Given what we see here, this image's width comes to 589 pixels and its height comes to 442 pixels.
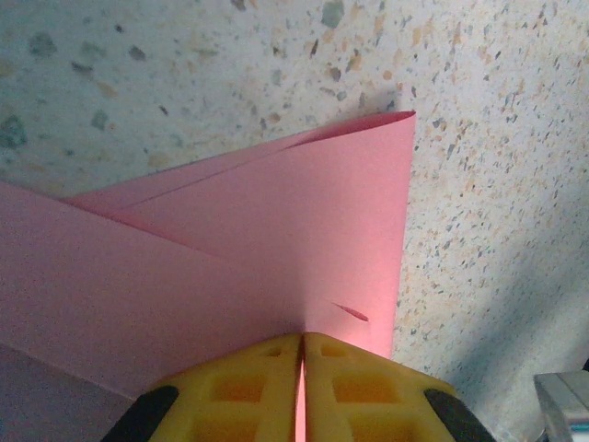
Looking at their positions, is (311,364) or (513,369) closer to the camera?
(311,364)

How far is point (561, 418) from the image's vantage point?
15.1 cm

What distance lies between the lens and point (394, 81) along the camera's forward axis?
76 mm

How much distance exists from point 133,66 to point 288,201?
3.4cm

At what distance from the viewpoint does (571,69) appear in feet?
0.40

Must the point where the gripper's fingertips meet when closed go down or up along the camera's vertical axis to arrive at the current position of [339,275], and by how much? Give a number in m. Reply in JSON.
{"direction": "up", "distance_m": 0.021}

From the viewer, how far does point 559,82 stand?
0.396 ft

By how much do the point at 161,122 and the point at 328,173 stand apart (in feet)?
0.11

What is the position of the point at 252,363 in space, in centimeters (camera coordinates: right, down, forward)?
(-0.9, 2.9, 7.3)

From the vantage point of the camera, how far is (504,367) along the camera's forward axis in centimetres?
24.0

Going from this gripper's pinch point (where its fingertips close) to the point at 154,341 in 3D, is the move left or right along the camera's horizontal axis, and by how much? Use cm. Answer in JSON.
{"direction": "left", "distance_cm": 2.7}

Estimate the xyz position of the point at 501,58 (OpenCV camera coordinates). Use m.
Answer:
(0.056, -0.044, 0.096)

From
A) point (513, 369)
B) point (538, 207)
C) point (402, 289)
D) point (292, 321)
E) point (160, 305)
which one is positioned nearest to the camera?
point (160, 305)

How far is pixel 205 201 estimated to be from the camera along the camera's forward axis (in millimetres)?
60

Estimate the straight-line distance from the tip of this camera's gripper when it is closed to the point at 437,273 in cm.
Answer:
5.9

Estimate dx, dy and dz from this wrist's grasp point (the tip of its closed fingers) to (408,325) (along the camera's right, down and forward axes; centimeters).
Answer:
(3.9, 0.3, 3.3)

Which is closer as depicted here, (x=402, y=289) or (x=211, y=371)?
(x=211, y=371)

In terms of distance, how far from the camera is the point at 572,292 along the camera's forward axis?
27.4 cm

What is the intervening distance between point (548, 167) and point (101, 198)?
0.537ft

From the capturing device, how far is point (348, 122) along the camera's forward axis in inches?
2.85

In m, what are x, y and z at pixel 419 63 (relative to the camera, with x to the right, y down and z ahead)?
(0.027, -0.035, 0.078)

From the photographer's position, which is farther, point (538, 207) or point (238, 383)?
point (538, 207)

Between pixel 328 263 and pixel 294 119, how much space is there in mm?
35

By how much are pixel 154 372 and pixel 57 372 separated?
16mm

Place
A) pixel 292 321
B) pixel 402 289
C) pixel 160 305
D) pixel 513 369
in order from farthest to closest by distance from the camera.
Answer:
pixel 513 369 > pixel 402 289 > pixel 292 321 > pixel 160 305

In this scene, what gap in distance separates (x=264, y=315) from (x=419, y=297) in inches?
2.62

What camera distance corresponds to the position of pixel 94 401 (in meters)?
0.07
